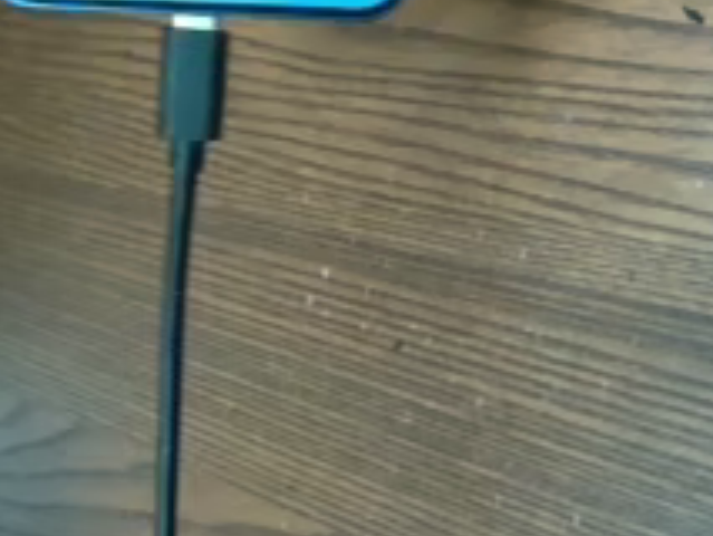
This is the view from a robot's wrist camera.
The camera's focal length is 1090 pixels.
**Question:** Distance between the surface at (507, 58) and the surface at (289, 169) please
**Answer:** 7.8 cm

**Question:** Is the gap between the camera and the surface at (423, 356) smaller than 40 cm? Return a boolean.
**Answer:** true

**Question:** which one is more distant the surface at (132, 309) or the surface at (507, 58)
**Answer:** the surface at (132, 309)

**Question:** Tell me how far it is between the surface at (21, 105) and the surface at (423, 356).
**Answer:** 18.9 cm

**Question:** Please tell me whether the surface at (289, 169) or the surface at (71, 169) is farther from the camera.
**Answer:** the surface at (71, 169)

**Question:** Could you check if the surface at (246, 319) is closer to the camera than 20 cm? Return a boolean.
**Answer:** false

